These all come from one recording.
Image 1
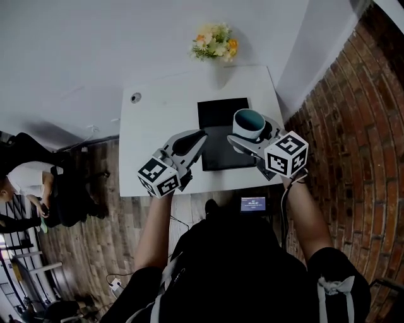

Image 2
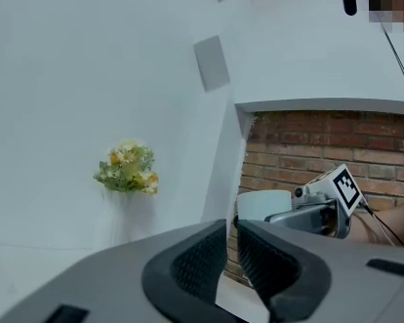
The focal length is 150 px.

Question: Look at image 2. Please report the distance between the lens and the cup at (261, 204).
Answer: It's about 14.8 cm away.

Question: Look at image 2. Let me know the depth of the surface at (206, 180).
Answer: Close to 55.6 cm.

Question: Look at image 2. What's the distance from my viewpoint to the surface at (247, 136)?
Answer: Approximately 68.6 cm.

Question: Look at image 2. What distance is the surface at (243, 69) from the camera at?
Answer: The camera is 61.2 cm from the surface at (243, 69).

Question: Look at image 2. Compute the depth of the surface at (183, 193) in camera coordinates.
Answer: The depth is 61.2 cm.

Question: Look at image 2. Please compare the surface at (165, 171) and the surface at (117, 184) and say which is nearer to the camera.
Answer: the surface at (117, 184)

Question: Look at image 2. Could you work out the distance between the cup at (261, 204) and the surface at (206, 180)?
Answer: Somewhere around 41.1 cm.

